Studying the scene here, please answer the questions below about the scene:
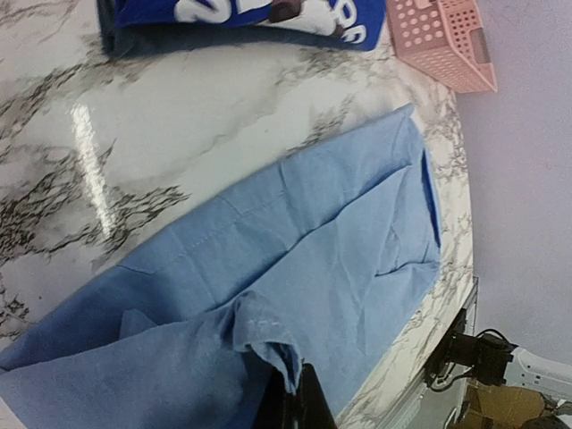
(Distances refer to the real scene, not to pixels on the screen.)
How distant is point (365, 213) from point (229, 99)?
16.8 centimetres

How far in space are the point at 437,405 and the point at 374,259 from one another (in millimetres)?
524

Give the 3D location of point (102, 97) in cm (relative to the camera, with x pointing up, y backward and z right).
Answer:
(7.1, -14.2, -11.0)

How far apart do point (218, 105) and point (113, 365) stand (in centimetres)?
16.8

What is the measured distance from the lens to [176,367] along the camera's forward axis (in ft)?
0.361

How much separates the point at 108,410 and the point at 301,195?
196 mm

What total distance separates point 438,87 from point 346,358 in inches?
17.59

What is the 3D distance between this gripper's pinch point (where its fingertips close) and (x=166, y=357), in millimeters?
56

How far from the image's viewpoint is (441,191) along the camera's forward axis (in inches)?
17.48

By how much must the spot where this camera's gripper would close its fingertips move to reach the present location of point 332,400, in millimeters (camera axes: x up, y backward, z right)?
(-135, -182, 42)

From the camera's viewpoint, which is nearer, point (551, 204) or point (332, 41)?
point (332, 41)

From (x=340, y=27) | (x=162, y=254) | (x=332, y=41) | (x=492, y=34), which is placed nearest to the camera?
(x=162, y=254)

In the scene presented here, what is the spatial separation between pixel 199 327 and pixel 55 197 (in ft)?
0.352

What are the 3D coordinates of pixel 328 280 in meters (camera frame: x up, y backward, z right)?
(-0.053, -0.266, 0.033)

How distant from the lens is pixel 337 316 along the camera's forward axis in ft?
0.917

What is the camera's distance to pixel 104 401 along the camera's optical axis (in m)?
0.095

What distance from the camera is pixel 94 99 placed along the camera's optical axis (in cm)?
13.9

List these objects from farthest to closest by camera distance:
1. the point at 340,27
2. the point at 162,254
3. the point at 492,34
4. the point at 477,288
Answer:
the point at 477,288 → the point at 492,34 → the point at 340,27 → the point at 162,254

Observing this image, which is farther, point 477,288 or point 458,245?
point 477,288

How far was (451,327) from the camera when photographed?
528 millimetres

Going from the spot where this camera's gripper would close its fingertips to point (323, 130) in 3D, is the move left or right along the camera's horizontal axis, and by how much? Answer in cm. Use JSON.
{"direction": "right", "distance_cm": 2.7}

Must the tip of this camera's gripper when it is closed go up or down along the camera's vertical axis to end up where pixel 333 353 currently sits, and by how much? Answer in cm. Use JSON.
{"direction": "down", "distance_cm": 8.1}

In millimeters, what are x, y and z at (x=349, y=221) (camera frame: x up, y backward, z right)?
(-1, -277, 53)

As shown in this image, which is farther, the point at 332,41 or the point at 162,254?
the point at 332,41

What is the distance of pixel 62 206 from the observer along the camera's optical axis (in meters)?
0.132

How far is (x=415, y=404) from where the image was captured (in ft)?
1.485

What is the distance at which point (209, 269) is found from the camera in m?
0.189
